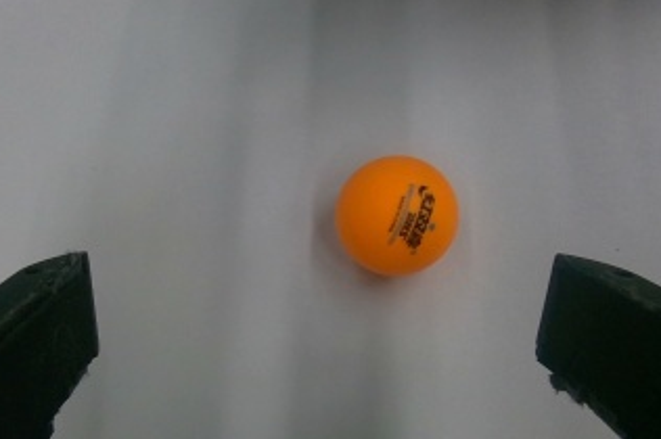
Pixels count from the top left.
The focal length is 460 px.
Edge to edge, the orange ball spans 38 millimetres.
